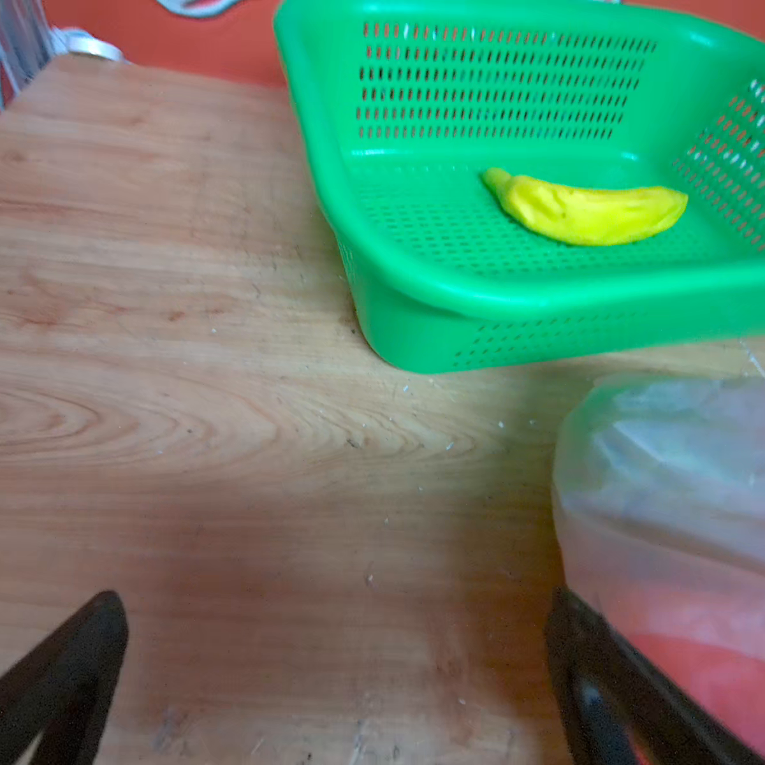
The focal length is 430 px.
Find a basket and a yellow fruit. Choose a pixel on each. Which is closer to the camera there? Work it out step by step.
Basket: at (575, 94), depth ≈ 34.8 cm
Yellow fruit: at (579, 216), depth ≈ 28.9 cm
Comparison: 28.9 < 34.8
Answer: yellow fruit
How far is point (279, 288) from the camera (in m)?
0.263
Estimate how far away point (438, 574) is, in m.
0.185
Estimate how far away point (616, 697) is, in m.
0.072
